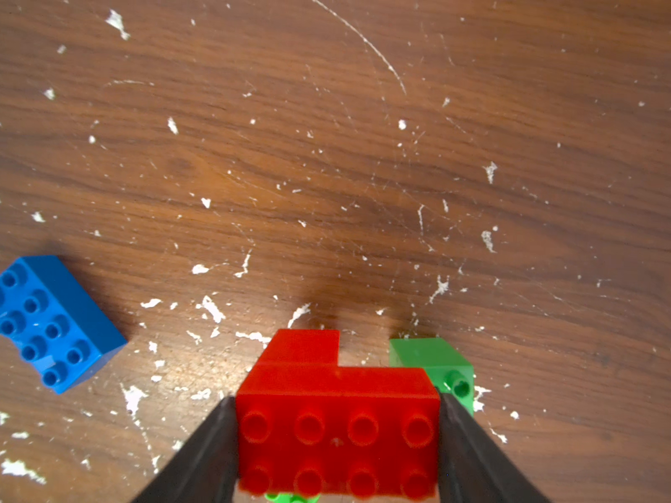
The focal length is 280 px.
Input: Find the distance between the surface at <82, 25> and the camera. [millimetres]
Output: 159 millimetres
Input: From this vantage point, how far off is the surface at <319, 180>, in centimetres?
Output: 16.4 centimetres
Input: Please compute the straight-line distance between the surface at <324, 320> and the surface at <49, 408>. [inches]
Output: 6.8 inches
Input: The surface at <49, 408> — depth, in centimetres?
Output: 16.4 centimetres
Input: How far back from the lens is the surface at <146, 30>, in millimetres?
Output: 160 millimetres
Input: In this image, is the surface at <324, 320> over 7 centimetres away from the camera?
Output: yep
